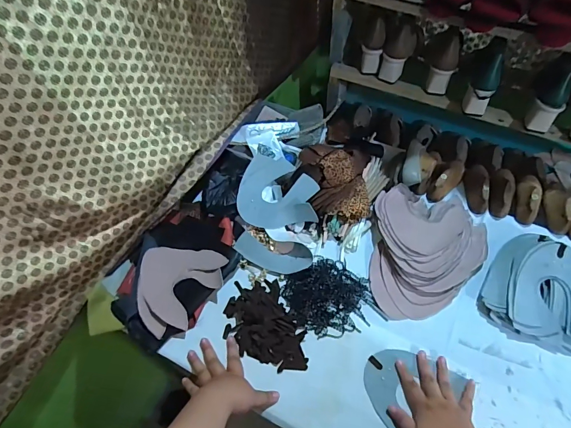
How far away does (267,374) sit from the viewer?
62.2 centimetres

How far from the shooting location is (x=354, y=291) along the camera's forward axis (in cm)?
70.3

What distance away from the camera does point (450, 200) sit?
816 mm

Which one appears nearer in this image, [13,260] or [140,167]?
[13,260]

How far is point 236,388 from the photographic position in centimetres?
54.0

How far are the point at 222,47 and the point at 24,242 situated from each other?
550 mm

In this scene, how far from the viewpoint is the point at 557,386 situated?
1.967ft

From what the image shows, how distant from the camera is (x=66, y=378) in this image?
2.693 feet

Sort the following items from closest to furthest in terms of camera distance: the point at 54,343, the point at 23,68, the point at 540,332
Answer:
the point at 23,68, the point at 540,332, the point at 54,343

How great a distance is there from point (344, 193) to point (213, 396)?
461 mm

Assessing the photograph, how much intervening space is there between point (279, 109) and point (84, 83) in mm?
495

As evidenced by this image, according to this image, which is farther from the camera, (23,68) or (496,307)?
(496,307)

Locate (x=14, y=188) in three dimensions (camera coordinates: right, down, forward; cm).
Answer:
(-41.1, -3.8, 53.8)

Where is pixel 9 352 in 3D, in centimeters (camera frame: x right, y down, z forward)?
(-49.0, 24.5, 62.7)

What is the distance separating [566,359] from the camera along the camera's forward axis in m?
0.624

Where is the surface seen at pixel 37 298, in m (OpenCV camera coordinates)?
(-0.462, 0.157, 0.657)

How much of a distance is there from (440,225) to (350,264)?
0.200 meters

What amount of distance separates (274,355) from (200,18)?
66.4cm

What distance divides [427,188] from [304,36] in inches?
25.72

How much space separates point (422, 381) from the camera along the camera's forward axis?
59.7cm

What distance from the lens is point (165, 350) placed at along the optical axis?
65.8 centimetres

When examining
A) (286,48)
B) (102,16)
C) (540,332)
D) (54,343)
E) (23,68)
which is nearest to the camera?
(23,68)

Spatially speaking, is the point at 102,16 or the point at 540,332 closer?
the point at 102,16
